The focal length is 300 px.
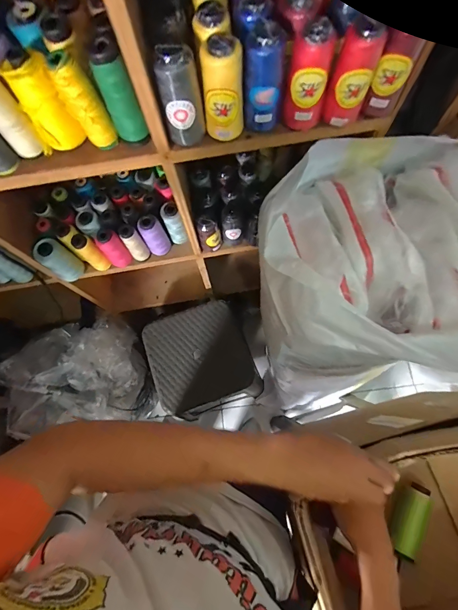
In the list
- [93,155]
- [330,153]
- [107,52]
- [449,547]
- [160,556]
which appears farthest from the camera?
[449,547]

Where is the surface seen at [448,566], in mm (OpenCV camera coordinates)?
(396, 473, 551)

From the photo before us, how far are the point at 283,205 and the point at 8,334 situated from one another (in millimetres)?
1029

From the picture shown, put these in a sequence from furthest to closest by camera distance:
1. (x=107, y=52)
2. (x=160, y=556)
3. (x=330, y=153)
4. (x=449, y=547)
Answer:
(x=449, y=547) > (x=330, y=153) > (x=107, y=52) > (x=160, y=556)

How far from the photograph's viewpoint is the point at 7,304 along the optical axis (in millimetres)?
829

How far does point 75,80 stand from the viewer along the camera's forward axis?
0.34 metres

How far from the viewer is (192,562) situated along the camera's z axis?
25.5cm

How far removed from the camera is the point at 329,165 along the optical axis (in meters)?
0.52

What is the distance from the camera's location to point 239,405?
49.68 inches

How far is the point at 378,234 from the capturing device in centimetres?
47.1

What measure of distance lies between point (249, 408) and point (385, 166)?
1.00 meters

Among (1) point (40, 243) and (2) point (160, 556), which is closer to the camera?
(2) point (160, 556)

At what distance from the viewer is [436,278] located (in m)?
0.47

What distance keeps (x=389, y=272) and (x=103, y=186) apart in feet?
1.95

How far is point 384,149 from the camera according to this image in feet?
1.66

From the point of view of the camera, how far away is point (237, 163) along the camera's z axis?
0.66 meters

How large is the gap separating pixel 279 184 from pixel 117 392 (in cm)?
80.9

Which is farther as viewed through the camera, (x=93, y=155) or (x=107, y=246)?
(x=107, y=246)

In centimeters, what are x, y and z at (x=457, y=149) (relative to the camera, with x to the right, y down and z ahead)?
(37.5, -25.5, 50.1)

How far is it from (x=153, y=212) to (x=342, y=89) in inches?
16.52

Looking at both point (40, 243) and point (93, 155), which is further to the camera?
point (40, 243)

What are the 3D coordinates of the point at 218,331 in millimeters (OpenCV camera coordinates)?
(-33, 79, 904)

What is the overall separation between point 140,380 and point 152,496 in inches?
28.92
